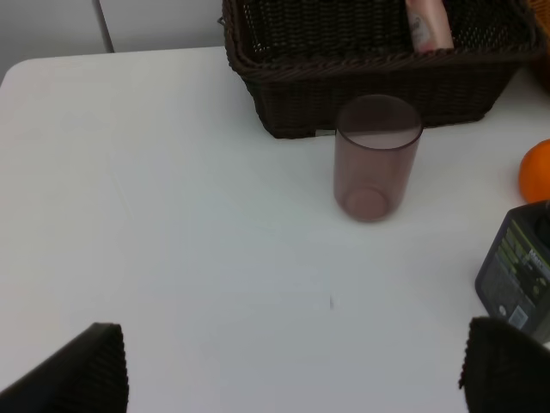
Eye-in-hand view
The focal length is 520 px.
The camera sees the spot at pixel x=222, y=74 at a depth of 63.9 centimetres.
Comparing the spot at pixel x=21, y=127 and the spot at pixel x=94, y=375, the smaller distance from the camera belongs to the spot at pixel x=94, y=375.
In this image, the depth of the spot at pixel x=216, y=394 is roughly 38.1 centimetres.
